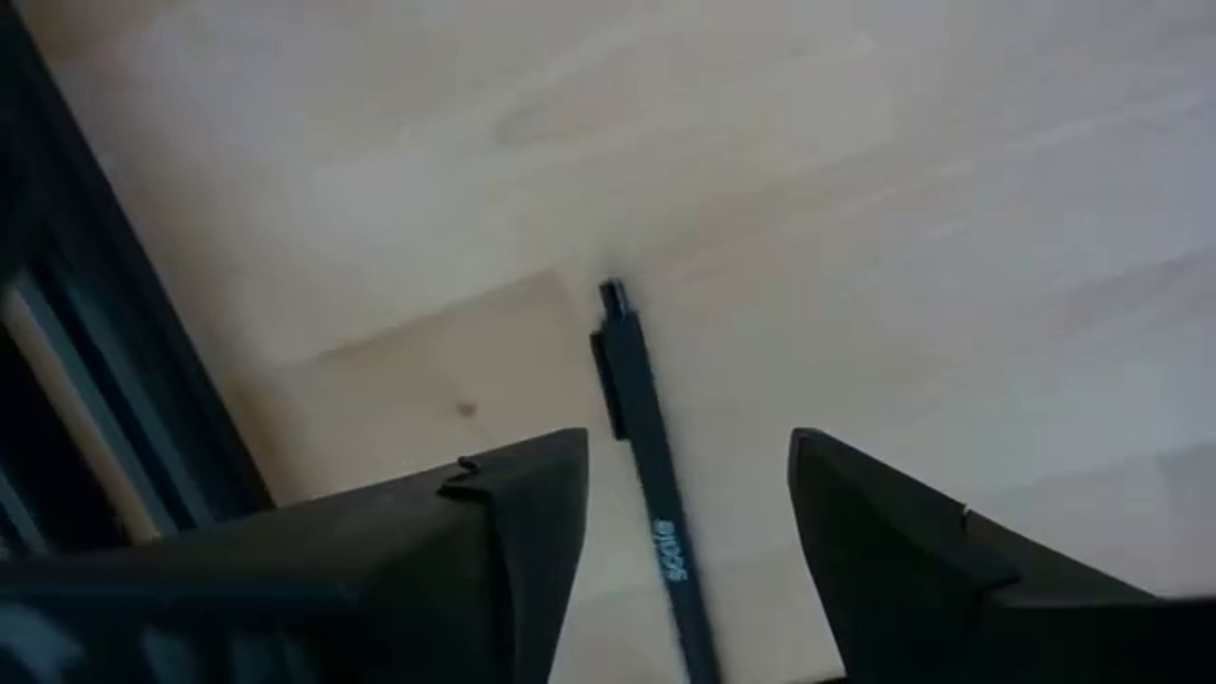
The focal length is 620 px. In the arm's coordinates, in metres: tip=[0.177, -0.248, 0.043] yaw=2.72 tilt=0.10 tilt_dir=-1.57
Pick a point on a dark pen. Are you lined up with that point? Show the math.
Dark pen: at (646, 456)
Going straight down, the gripper lands at: (661, 371)
Offset right in the picture ≈ -0.003 m
Offset up in the picture ≈ -0.023 m
Picture right, in the arm's axes = (cos(yaw), sin(yaw)) = (cos(2.72), sin(2.72)) = (-0.912, 0.409)
Picture up, in the arm's axes = (-sin(yaw), cos(yaw)) = (-0.409, -0.912)
Move = offset right × picture right + offset up × picture up = -0.003 × (-0.912, 0.409) + (-0.023) × (-0.409, -0.912) = (0.012, 0.020) m
New position = tip + move = (0.177, -0.248) + (0.012, 0.020) = (0.189, -0.228) m
Distance to move = √(0.012² + 0.020²) = 0.023 m
Lined up (within 0.02 m)? 0.023 ≥ 0.02, so no
